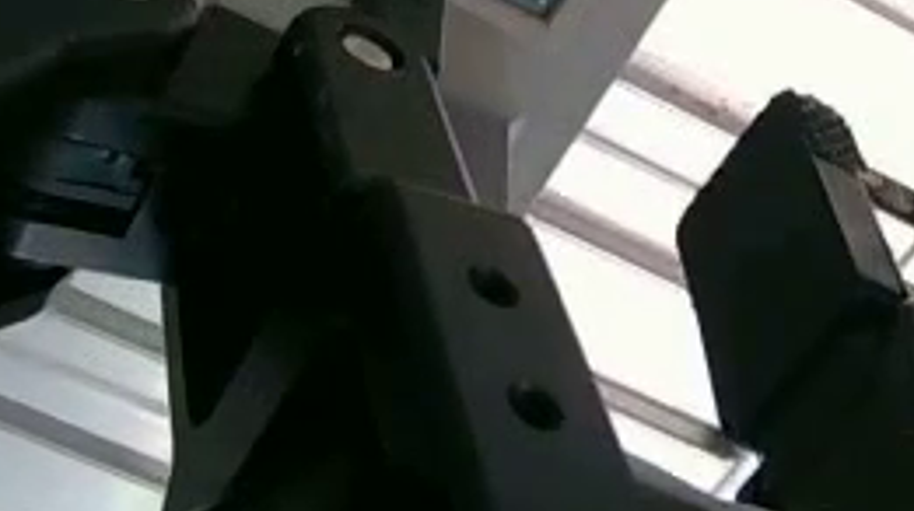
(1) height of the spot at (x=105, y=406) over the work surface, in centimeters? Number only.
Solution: 0.0
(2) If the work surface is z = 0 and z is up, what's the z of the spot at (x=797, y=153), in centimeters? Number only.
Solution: 13.9
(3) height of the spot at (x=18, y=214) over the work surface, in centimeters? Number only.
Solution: 17.9
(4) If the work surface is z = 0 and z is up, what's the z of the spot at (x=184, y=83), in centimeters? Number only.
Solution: 16.9
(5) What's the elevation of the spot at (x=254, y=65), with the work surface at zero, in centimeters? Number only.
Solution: 16.3
